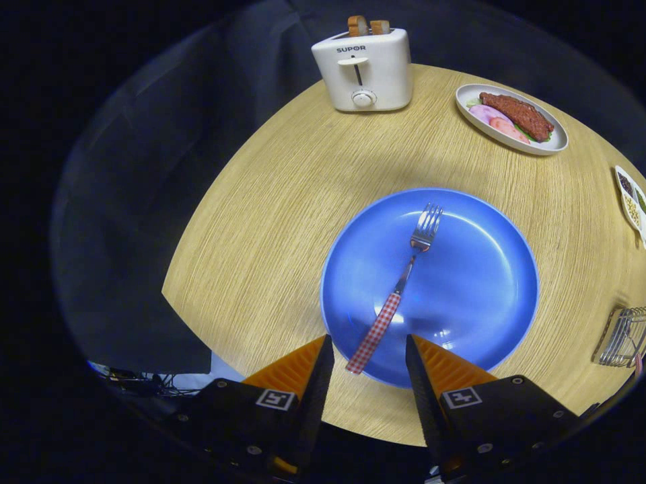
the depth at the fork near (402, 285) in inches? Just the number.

7.3

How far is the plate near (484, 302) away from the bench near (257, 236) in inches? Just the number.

11.0

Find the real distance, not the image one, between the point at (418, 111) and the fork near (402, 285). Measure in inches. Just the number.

12.6

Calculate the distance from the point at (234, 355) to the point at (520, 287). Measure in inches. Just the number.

13.8

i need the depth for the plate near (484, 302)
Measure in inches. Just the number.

6.4

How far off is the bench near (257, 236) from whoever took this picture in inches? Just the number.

11.1

